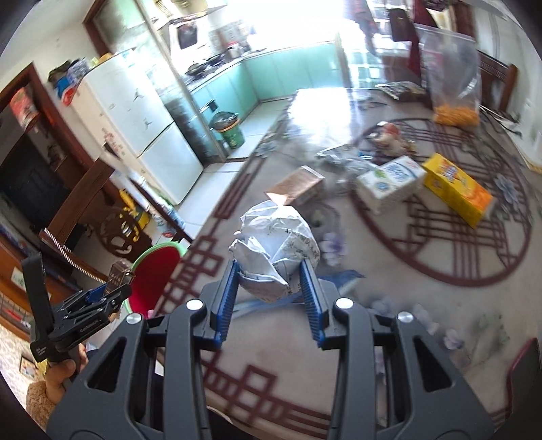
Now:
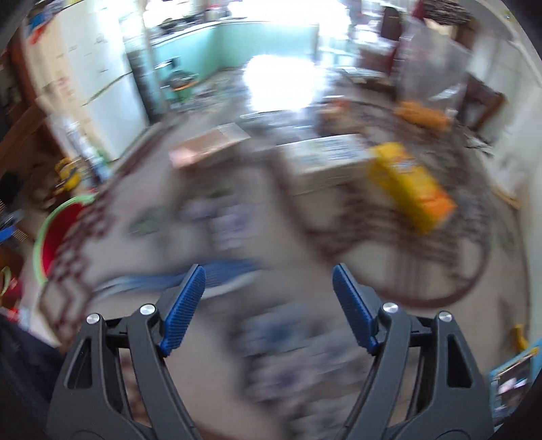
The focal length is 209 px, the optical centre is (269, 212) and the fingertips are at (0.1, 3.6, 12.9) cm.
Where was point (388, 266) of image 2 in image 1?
[451, 257]
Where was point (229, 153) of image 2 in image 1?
[314, 191]
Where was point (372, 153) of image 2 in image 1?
[425, 168]
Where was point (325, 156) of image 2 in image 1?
[393, 179]
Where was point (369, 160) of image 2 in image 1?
[424, 175]
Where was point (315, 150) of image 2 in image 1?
[383, 176]
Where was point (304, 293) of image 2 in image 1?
[393, 289]
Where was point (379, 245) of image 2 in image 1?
[442, 242]
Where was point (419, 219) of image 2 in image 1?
[467, 214]
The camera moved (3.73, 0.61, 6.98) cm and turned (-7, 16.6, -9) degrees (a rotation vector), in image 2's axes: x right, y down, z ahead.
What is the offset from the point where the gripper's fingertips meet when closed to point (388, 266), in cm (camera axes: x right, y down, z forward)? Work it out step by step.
Same point in image 1: (451, 257)
Lens distortion: too large to triangulate
Estimated depth ≈ 19.7 cm
Right of the camera ≈ 13.0 cm
Down from the camera ≈ 5.9 cm
From the fingertips = (right, down, depth) - fingertips = (13.0, 5.9, 19.7) - (0.1, 3.6, 12.9) = (12.9, 2.3, 6.8) cm
Is that point where the fingertips would close? no
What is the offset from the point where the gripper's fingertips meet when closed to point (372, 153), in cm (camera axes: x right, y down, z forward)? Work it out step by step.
Same point in image 1: (425, 168)
Lens distortion: too large to triangulate
Estimated depth ≈ 24.0 cm
Right of the camera ≈ 13.2 cm
Down from the camera ≈ -7.6 cm
From the fingertips = (right, down, depth) - fingertips = (13.2, -7.6, 24.0) - (0.1, 3.6, 12.9) = (13.1, -11.2, 11.1) cm
Is that point where the fingertips would close? no
